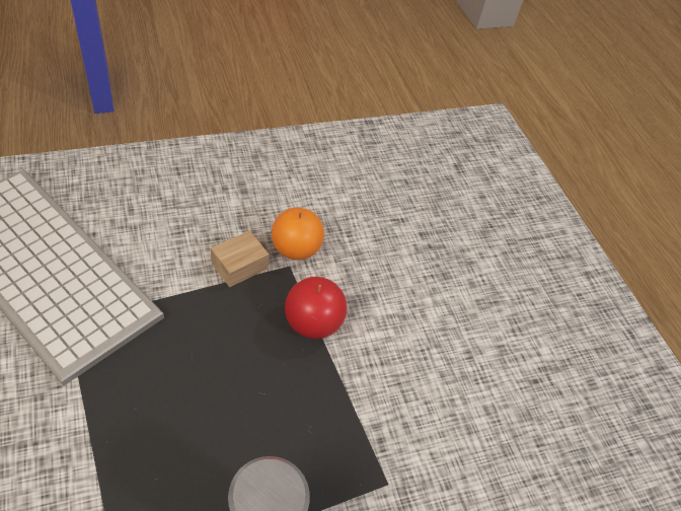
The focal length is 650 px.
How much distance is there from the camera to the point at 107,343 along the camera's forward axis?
0.705 m

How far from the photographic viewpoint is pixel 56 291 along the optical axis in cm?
73.3

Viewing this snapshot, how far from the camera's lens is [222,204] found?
0.870 m

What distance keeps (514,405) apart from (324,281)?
255mm

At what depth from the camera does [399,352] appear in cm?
76.3

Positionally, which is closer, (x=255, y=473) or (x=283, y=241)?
(x=255, y=473)

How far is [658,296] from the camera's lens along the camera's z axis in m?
1.669

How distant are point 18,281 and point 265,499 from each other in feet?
1.349

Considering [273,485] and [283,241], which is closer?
[273,485]

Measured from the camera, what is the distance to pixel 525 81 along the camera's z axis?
7.146 feet

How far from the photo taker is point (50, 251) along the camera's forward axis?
76.6 centimetres

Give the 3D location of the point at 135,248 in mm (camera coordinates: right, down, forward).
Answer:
(-257, -8, 806)

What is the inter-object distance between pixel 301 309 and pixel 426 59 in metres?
1.671

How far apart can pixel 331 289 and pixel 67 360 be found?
0.293 m

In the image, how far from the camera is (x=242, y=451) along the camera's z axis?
2.181ft

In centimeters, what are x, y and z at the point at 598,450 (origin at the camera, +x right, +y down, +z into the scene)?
(28.1, 21.3, 71.9)

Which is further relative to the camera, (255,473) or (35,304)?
(35,304)

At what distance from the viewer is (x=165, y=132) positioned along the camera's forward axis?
181.4cm

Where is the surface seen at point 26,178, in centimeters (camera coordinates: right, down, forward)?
(-40.9, -10.0, 83.5)

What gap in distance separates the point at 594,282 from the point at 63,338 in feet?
2.165

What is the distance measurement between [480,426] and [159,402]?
1.144 ft
